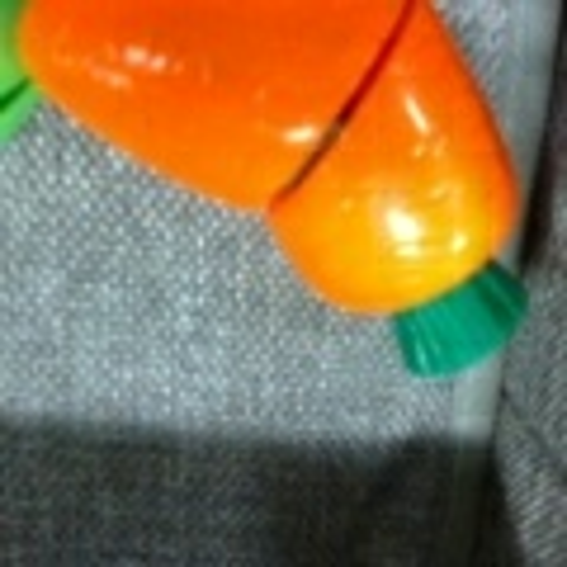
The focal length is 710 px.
Q1. Depth of pixel (x=507, y=186) from the viewer?
A1. 9.3 centimetres.

Q2. Along the viewing direction, how far away is pixel (x=347, y=73)?
A2. 8.3 centimetres.

Q3. Tell me how far into the scene pixel (x=181, y=144) sits, measured from the camera.
A3. 8.6 centimetres.

Q4. How far into the scene is pixel (x=82, y=271), counting from the camera?
A4. 11.9 centimetres.

